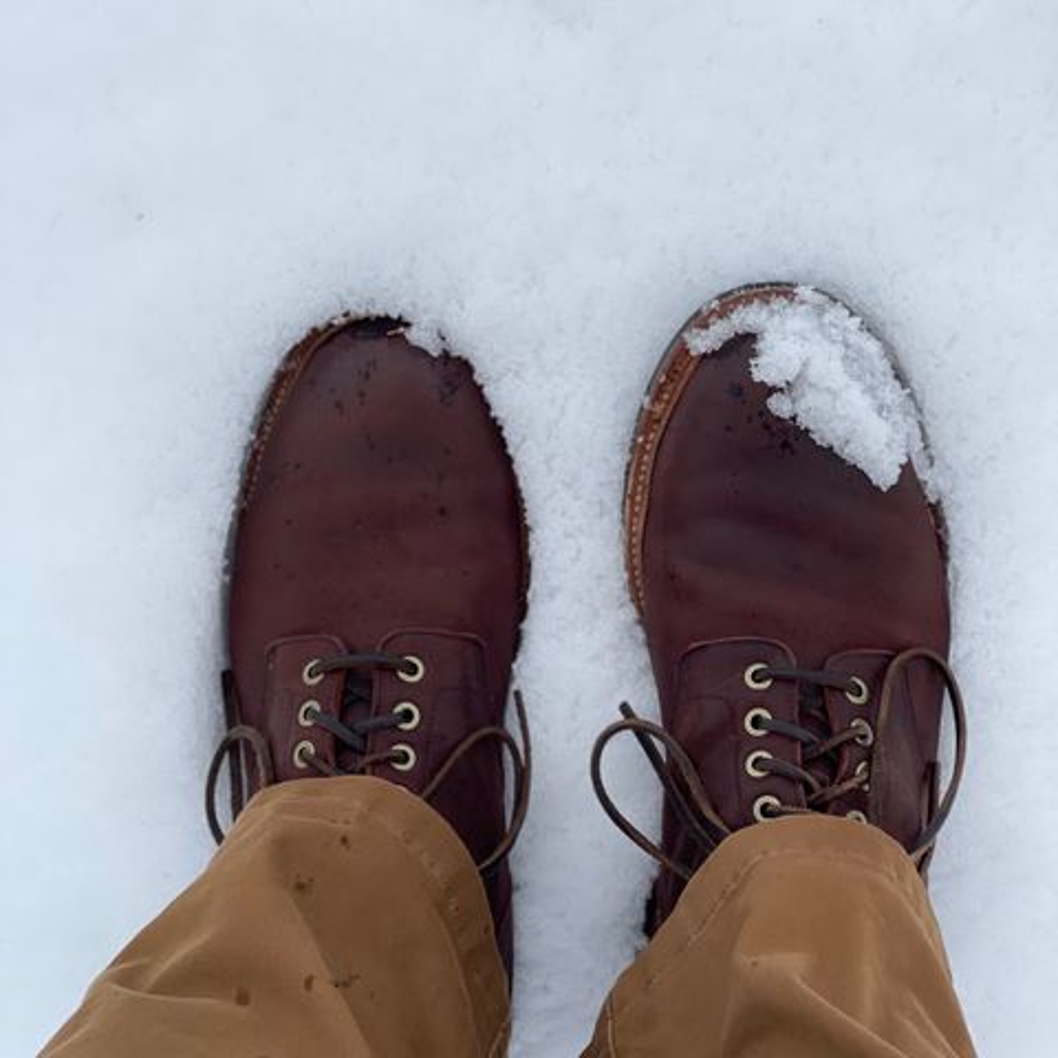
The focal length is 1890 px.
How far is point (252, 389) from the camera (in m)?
0.72
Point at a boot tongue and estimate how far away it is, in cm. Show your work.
Pixel: (818, 730)
Opposite edges: (807, 684), (829, 783)
Span in pixels = sqrt((829 - 807)**2 + (783 - 684)**2) = 101 px
Real span ~ 3.6 cm
Depth = focal length * real span / span in pixels = 1890 * 3.6 / 101 = 67.4 cm
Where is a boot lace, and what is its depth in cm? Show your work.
Pixel: (812, 768)
Opposite edges: (596, 794), (962, 719)
Span in pixels = sqrt((962 - 596)**2 + (794 - 719)**2) = 374 px
Real span ~ 13.1 cm
Depth = focal length * real span / span in pixels = 1890 * 13.1 / 374 = 66.2 cm
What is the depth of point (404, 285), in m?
0.70
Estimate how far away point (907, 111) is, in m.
0.68
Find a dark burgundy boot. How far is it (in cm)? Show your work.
Pixel: (380, 589)
Opposite edges: (358, 320), (508, 964)
Span in pixels = sqrt((508 - 358)**2 + (964 - 320)**2) = 661 px
Real span ~ 24.6 cm
Depth = focal length * real span / span in pixels = 1890 * 24.6 / 661 = 70.3 cm
